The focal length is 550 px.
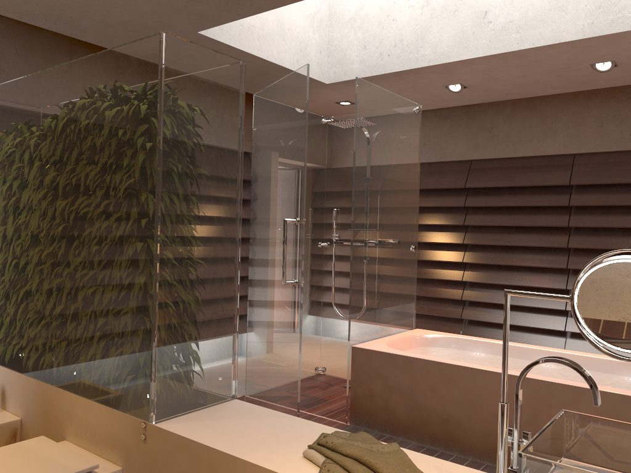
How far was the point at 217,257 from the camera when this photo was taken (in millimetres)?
1853

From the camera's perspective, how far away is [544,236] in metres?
5.09

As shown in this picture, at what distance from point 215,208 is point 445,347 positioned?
101 inches

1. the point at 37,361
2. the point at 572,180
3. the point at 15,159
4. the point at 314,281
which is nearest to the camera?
the point at 37,361

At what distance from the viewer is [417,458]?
147 cm

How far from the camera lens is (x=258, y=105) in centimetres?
389

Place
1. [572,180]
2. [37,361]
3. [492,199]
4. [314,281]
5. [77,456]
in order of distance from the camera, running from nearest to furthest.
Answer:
[77,456]
[37,361]
[314,281]
[572,180]
[492,199]

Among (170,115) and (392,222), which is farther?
(392,222)

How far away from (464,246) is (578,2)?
8.67ft

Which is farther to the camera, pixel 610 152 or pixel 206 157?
pixel 610 152

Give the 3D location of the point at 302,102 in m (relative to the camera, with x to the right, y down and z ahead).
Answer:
(-0.08, -0.80, 3.25)

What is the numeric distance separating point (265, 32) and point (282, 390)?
2.59m

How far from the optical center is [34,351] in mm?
2123

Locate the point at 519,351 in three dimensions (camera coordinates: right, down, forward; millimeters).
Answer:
(1348, 763, 3607)

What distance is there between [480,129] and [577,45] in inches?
74.8

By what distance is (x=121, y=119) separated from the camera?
179cm

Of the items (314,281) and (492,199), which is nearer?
(314,281)

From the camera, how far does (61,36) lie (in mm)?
3935

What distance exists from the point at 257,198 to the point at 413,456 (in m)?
2.62

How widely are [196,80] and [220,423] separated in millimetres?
1090

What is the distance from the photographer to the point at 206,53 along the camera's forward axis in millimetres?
1790

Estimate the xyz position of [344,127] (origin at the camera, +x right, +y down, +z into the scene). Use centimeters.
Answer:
(23, -87, 437)

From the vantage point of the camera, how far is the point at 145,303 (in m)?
1.70
